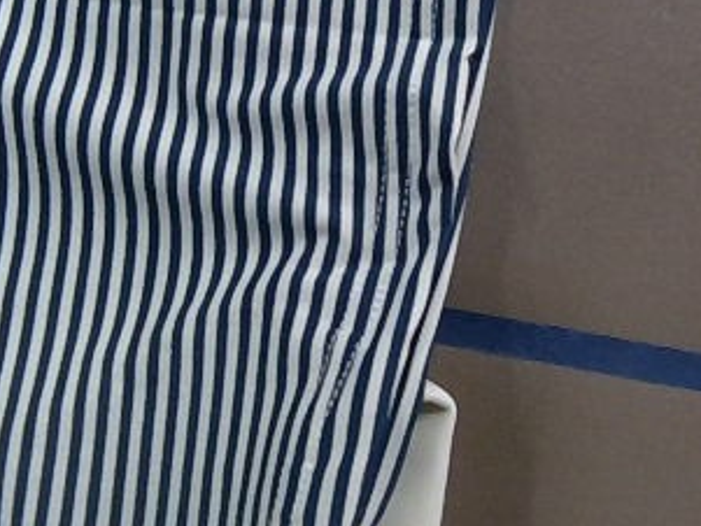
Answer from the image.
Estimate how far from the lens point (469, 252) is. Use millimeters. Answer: About 279 mm.
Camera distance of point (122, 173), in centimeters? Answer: About 28.8 cm.
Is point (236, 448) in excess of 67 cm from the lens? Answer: Nope.
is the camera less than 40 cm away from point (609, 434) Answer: Yep.
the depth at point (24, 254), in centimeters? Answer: About 29.5 cm.
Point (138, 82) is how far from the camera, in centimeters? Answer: About 29.1 cm.
